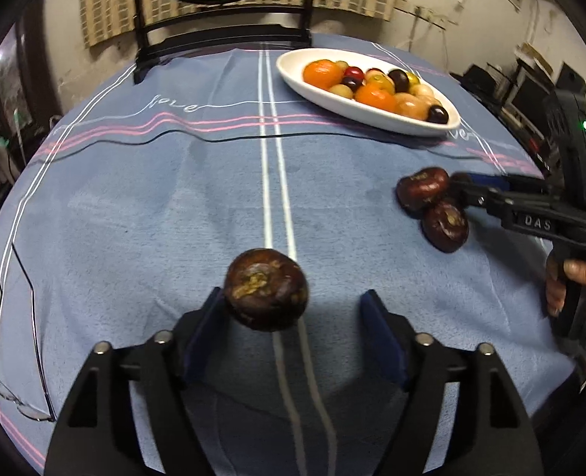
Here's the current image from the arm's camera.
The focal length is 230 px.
(1) Give the depth of the surface at (461, 322) relative to the camera.
Solution: approx. 11.4 cm
(2) is the surface at (300, 138) behind the surface at (355, 231) depth-wise
Solution: yep
(3) Is the surface at (340, 129) located more distant from the camera compared to the surface at (422, 269)?
Solution: yep
